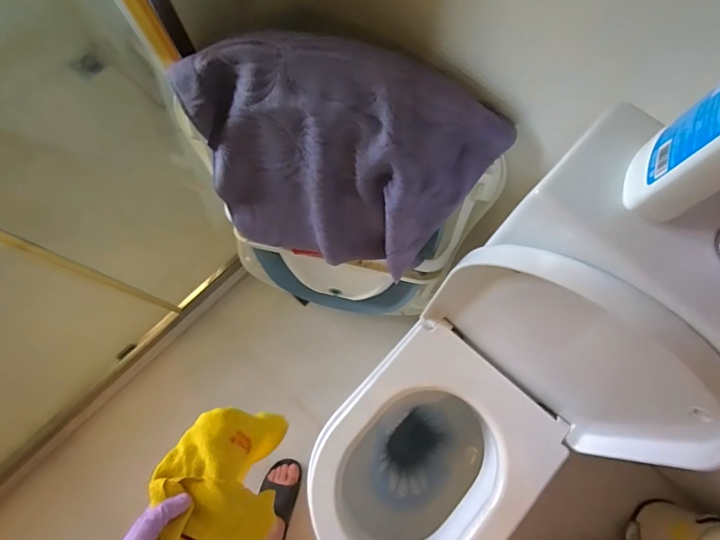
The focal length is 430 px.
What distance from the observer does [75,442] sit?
1178mm

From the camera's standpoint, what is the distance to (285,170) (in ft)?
2.231

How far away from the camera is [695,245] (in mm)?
391

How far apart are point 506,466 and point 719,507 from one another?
1.994 ft

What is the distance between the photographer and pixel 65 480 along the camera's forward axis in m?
1.177

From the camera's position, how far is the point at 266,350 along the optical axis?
49.33 inches

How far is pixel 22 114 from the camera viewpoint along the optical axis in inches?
51.88

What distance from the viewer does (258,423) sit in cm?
57.6

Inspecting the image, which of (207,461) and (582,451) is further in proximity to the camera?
(582,451)

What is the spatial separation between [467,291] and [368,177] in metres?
0.293

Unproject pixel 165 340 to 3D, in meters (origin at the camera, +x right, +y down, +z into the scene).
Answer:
(-0.544, 0.196, 1.191)

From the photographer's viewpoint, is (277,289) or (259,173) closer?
(259,173)

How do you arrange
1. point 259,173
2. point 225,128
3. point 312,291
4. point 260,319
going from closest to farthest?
point 225,128 → point 259,173 → point 312,291 → point 260,319

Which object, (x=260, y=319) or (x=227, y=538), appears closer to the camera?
(x=227, y=538)

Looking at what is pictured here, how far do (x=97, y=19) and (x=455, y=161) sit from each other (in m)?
1.371

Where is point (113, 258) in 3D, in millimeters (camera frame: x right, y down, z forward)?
(-920, -42, 1589)

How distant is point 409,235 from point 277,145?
0.826 feet

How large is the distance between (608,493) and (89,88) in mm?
1985

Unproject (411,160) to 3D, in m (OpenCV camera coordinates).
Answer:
(0.070, -0.149, 0.582)

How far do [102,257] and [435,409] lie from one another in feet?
4.624

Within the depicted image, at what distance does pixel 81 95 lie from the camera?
4.675 ft

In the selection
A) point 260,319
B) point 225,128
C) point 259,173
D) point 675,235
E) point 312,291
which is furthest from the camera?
point 260,319

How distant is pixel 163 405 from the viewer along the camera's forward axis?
4.048 ft
